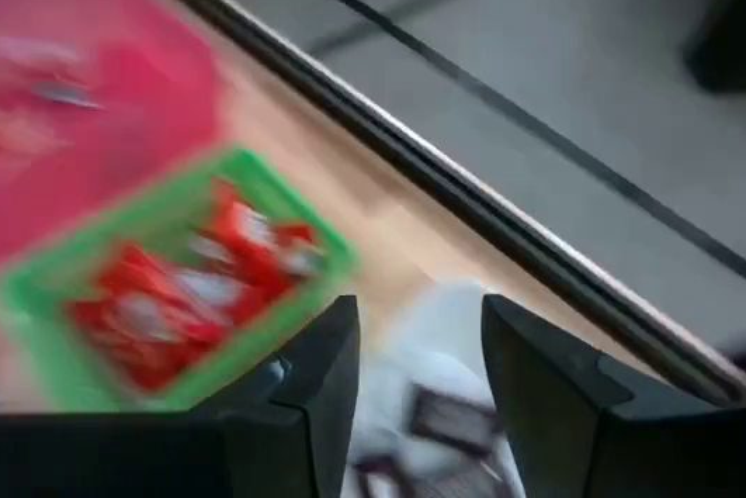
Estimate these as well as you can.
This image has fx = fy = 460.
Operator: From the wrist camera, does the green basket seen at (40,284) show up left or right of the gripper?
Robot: Left.
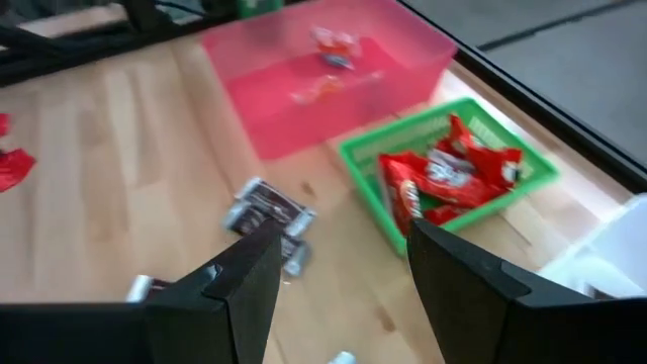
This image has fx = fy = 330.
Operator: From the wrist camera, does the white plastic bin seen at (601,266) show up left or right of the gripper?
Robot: Right.
